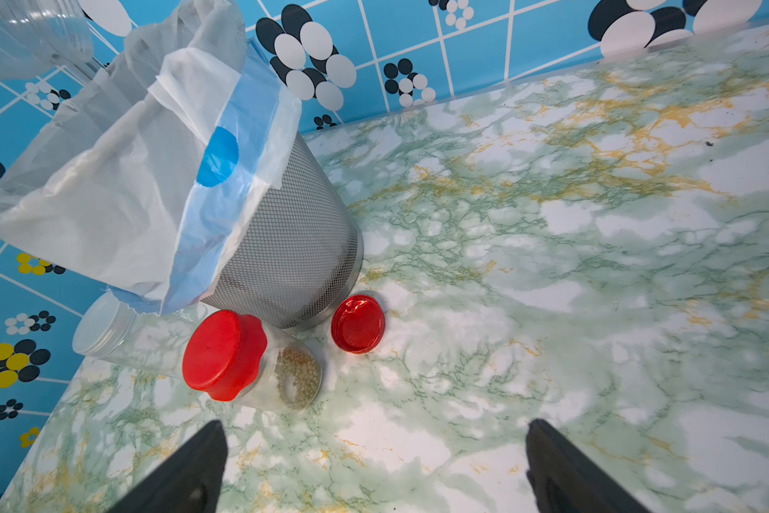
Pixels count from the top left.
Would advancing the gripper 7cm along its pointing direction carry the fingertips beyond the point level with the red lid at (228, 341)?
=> no
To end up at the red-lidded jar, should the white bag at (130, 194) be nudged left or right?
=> right
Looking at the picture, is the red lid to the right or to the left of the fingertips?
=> left
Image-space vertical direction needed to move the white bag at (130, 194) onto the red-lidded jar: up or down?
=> down
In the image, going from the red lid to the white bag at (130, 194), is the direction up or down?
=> up
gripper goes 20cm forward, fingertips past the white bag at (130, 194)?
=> yes
